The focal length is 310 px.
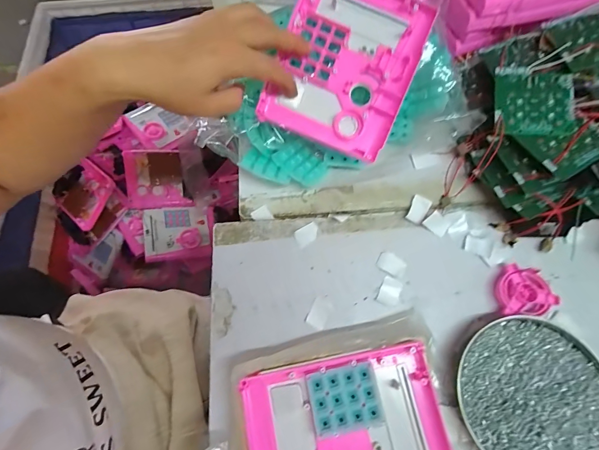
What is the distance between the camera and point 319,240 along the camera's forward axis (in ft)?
1.17

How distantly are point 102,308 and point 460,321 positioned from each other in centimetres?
42.8

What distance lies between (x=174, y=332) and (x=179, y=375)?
0.165ft

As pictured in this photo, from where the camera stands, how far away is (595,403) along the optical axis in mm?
282

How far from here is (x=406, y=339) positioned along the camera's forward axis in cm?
28.6

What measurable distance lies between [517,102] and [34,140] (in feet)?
1.52

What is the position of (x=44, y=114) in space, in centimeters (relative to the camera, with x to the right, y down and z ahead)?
(-21.3, -9.2, 26.2)

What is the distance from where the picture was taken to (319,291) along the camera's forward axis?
13.29 inches

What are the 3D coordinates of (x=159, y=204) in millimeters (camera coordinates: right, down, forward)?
(-338, -50, 759)

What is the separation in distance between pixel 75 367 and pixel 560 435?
412 millimetres

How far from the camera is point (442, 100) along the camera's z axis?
1.139 feet

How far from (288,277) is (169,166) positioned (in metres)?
0.54

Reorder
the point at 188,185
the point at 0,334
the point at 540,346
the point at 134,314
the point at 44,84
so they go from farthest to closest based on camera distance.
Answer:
the point at 188,185, the point at 134,314, the point at 540,346, the point at 44,84, the point at 0,334

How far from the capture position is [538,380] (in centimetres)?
29.8

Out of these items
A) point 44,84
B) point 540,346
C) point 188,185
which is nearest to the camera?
point 44,84

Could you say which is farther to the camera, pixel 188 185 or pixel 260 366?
pixel 188 185

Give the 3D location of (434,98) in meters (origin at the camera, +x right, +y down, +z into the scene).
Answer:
(0.151, -0.140, 0.349)

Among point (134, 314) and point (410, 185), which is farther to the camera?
point (134, 314)

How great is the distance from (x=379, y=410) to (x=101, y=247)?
775 mm

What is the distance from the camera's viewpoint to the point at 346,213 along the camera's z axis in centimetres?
35.6

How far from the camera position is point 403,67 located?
1.053 ft

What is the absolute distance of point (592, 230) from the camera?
0.35 m
